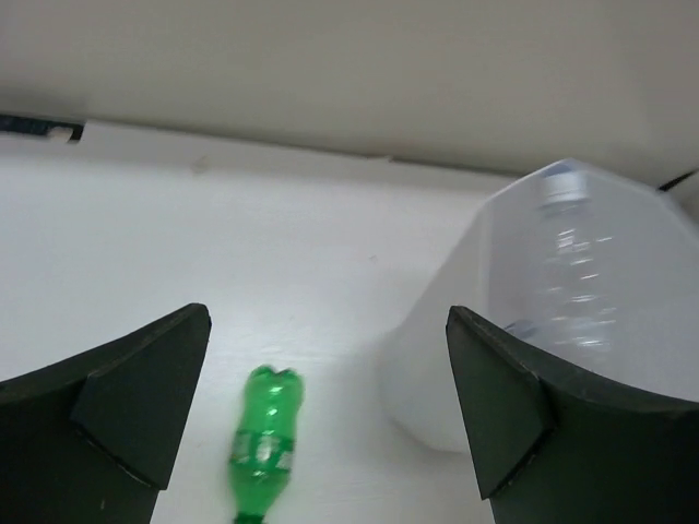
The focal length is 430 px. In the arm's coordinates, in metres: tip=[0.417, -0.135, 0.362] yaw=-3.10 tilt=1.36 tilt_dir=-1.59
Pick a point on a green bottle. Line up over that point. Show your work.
Green bottle: pixel (265, 436)
Spot straight below the gripper: (255, 419)
Error right in the image ≈ 0.010 m
Error up in the image ≈ -0.015 m
Image right, in the arm's axes = (cos(yaw), sin(yaw)) = (cos(-3.10), sin(-3.10)) = (-0.999, -0.042)
Image up, in the arm's axes = (-sin(yaw), cos(yaw)) = (0.042, -0.999)
Move = error right × image right + error up × image up = 0.010 × (-0.999, -0.042) + (-0.015) × (0.042, -0.999) = (-0.011, 0.015) m
New position = tip + move = (0.417, -0.135) + (-0.011, 0.015) = (0.406, -0.120) m
Distance to move = √((-0.011)² + 0.015²) = 0.019 m
Already lined up (within 0.02 m)? 0.019 < 0.02, so yes
